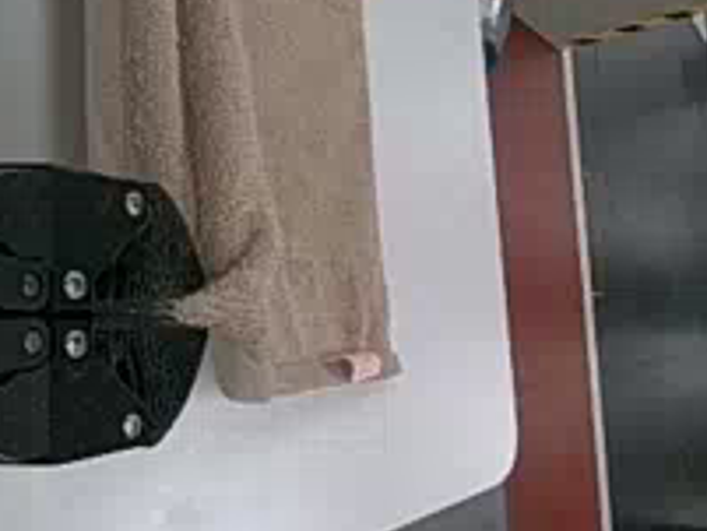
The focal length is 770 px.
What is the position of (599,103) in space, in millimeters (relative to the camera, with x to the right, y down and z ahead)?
(1151, -754, 3472)

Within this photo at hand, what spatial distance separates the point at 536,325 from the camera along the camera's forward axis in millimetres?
2603

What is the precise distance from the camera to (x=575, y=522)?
2.68 metres

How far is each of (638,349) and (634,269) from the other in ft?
1.34

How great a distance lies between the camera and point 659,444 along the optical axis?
12.061 feet

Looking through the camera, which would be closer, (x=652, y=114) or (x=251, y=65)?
(x=251, y=65)

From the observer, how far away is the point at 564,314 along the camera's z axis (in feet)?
9.27

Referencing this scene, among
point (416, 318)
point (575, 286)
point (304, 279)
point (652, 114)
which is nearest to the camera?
point (304, 279)

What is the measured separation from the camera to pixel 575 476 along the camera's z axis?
2.73 meters

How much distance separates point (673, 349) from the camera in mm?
4100

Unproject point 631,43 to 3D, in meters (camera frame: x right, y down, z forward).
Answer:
(1.526, -1.216, 4.071)

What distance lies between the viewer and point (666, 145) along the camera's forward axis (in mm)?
4509

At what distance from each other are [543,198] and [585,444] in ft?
3.19

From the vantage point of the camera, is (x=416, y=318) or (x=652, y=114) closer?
(x=416, y=318)

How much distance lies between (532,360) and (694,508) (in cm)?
234.0

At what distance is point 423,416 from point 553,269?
7.920ft

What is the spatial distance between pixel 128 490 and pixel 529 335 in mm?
2333

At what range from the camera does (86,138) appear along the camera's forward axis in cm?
32.4

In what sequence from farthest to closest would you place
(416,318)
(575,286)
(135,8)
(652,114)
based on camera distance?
(652,114) → (575,286) → (416,318) → (135,8)

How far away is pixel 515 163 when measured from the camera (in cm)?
260.8

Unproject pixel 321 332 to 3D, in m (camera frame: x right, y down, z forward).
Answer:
(-0.014, 0.035, 0.396)

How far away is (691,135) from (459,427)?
528.0 centimetres

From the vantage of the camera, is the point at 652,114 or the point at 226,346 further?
the point at 652,114
